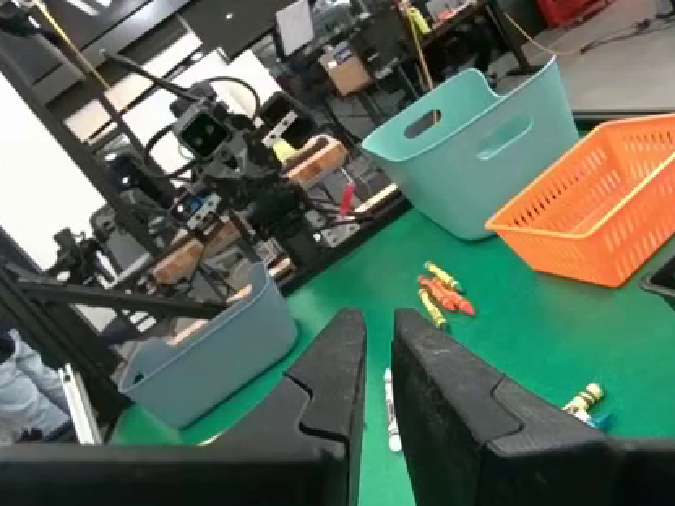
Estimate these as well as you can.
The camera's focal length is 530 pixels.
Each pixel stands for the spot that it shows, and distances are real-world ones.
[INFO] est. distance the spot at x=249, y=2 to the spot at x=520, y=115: 3.024m.
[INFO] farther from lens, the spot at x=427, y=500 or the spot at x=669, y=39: The spot at x=669, y=39.
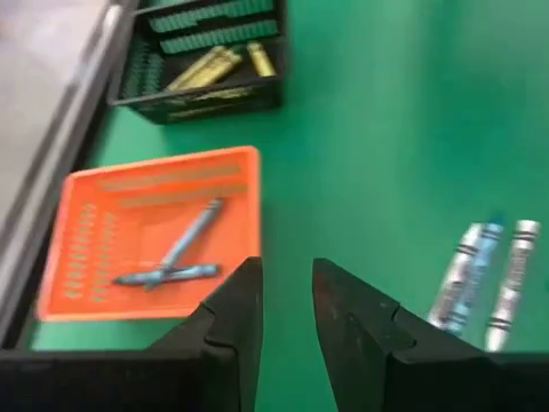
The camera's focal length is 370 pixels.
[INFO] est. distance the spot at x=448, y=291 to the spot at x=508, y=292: 0.034m.
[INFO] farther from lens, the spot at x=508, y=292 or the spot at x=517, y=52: The spot at x=517, y=52.
